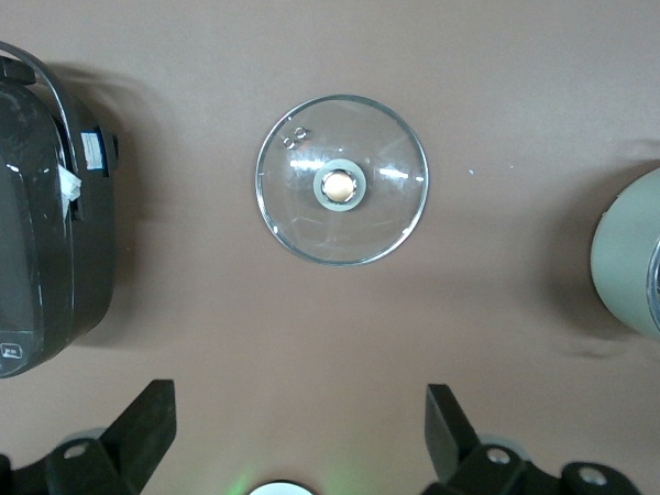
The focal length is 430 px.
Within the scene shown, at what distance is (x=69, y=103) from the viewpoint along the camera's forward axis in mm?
466

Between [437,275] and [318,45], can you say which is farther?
[437,275]

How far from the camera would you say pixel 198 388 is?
2.235 ft

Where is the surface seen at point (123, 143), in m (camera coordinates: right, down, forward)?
(-0.293, -0.148, 0.599)

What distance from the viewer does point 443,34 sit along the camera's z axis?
556 mm

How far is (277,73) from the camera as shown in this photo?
0.57 meters

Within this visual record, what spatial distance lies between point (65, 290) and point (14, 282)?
0.164ft

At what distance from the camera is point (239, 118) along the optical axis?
588 mm

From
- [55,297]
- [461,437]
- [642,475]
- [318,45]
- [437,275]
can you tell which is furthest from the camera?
[642,475]

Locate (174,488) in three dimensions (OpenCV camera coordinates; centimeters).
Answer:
(-26.6, 41.3, 72.4)

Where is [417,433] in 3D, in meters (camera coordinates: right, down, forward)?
(0.140, 0.300, 0.684)

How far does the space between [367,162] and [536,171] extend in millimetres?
234

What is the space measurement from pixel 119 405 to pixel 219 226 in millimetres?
350

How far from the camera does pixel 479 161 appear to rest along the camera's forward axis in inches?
23.23

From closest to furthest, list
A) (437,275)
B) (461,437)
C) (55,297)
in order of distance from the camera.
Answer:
(461,437) → (55,297) → (437,275)

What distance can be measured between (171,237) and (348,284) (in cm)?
27.1

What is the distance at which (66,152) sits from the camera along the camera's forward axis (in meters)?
0.46

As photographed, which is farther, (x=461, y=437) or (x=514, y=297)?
(x=514, y=297)

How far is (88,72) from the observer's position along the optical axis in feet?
1.90

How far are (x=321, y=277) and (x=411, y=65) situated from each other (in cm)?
32.0

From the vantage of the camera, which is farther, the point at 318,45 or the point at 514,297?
the point at 514,297

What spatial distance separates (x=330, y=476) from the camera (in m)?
0.71

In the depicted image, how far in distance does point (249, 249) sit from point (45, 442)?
0.49 meters
